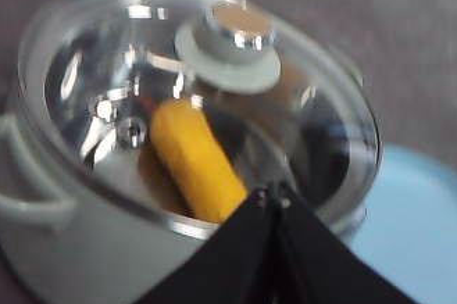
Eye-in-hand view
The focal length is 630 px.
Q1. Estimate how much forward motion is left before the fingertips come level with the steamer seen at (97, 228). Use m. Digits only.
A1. 0.160

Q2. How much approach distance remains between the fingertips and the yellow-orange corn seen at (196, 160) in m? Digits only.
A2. 0.268

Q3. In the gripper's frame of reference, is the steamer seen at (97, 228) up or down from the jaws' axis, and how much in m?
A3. down 0.114

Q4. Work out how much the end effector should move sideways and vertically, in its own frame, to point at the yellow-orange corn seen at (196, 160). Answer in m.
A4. left 0.052 / down 0.133

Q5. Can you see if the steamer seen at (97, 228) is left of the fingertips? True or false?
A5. True

